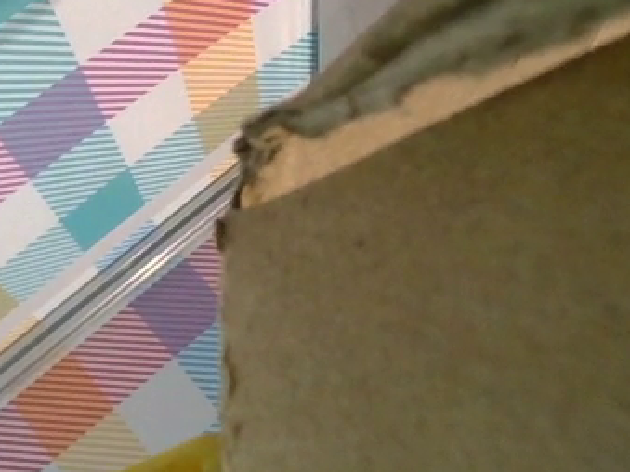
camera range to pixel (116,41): 0.58 m
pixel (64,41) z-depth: 0.54 m
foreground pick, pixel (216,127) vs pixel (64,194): pixel (64,194)
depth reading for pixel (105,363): 0.84 m
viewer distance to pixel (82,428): 0.81 m
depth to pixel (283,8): 0.73 m
